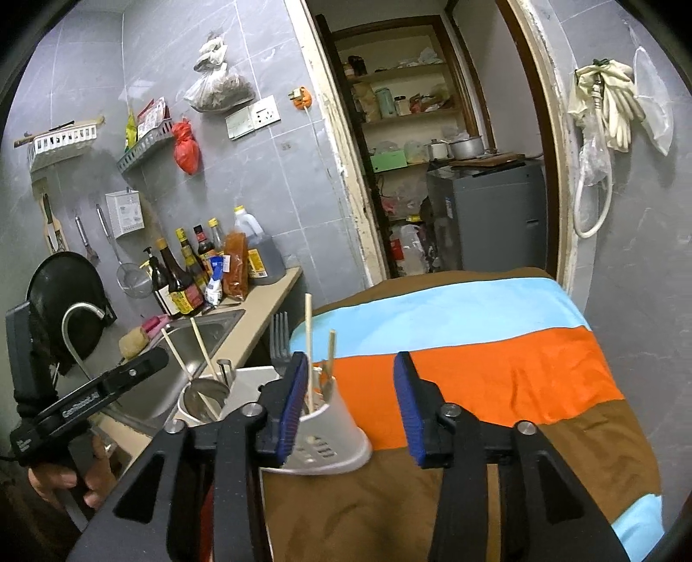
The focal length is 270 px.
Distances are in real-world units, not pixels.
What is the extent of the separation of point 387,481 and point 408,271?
1.593m

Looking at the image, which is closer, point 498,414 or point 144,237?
point 498,414

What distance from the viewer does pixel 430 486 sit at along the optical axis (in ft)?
0.677

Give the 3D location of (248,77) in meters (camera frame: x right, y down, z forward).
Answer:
(-0.296, -0.639, 0.562)

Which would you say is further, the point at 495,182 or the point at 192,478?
the point at 495,182

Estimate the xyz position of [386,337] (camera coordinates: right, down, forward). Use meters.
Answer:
(0.063, 0.074, 0.422)

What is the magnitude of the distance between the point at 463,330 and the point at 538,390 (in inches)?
6.20

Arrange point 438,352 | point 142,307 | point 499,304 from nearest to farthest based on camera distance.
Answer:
point 438,352
point 499,304
point 142,307

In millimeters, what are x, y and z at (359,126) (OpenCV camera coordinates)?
(75, -1037, 1444)

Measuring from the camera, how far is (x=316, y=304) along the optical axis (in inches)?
36.45

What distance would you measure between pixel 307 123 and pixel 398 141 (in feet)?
4.654

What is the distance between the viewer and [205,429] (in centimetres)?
7.1

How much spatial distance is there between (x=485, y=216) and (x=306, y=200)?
77.6 cm

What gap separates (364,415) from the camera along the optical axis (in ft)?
1.027

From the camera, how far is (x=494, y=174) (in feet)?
3.076

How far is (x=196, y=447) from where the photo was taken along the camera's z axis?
0.063m

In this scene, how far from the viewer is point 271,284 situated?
31.20 inches

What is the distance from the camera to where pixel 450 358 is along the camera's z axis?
35.1 centimetres

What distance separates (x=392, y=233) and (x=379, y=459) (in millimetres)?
1599

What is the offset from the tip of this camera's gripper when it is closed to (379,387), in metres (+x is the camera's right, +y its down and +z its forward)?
(0.043, 0.093, 0.215)

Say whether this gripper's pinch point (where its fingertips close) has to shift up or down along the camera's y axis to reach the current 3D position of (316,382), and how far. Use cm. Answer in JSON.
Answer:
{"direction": "down", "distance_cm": 4.9}

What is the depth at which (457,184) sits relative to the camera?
0.973m

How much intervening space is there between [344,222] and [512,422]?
67.6 centimetres

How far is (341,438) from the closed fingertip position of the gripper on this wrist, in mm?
140

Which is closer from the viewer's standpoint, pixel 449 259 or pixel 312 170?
pixel 312 170

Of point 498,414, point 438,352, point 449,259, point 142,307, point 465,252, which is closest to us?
point 498,414

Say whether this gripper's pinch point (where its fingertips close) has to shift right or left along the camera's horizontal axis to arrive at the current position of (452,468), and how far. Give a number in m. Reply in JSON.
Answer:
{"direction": "right", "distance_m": 0.026}
